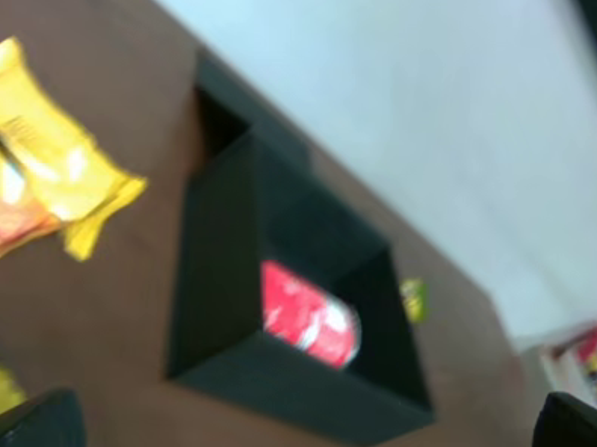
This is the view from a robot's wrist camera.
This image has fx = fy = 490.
What's the camera depth reading for the point at (488, 375) in centimeters? A rough figure will do. Number only. 80
For this image, determine the depth of the point at (159, 121). [centimeters] A rough figure will do. Number only. 44
How far does the point at (200, 204) lie from the point of view of this shot in centimeters? A rough figure will do. Number only. 38
how much further back is the point at (482, 129) compared to the point at (192, 210)
[centimeters] A rough figure will do. Number only. 41
